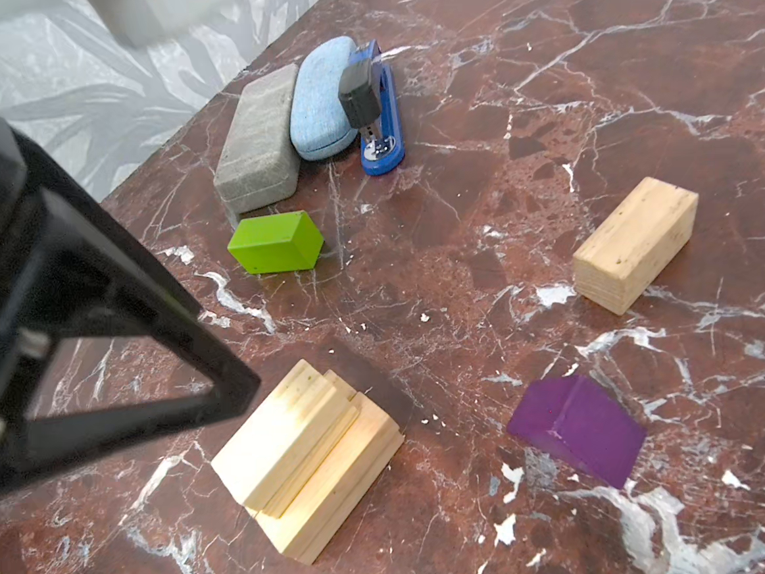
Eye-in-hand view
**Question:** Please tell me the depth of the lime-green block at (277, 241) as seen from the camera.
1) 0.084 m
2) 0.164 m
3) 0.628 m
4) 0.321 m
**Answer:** 4

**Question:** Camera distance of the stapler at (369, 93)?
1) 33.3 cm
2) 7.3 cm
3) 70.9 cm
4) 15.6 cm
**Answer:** 1

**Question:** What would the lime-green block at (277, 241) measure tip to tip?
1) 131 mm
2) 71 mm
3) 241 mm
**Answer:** 2

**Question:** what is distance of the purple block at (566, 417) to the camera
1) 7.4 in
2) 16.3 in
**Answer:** 1

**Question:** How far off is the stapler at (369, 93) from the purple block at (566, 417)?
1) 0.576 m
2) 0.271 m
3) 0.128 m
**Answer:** 2

